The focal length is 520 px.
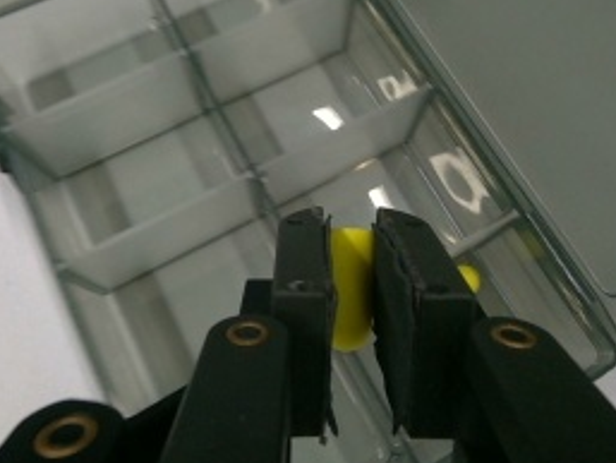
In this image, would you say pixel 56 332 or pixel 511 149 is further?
pixel 511 149

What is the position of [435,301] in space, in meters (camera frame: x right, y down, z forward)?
(0.016, 0.009, 0.068)

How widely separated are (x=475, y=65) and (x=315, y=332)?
175 millimetres

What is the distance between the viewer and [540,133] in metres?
0.20

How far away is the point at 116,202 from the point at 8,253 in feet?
0.14

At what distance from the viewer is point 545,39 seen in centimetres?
21.5

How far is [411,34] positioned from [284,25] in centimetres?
4.4

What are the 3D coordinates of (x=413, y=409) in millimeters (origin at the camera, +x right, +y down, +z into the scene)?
(14, 24, 71)

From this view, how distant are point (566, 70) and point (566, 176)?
0.154 ft

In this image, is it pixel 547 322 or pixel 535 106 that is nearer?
pixel 547 322

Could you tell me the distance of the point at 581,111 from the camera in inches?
8.14

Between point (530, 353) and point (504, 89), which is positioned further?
point (504, 89)

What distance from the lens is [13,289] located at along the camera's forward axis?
7.28 inches

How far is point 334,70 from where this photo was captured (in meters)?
0.21

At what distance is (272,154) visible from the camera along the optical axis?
0.20m

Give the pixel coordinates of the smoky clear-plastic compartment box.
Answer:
(87, 77)

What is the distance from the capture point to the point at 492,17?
0.710ft

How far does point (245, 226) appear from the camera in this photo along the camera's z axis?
0.631 ft
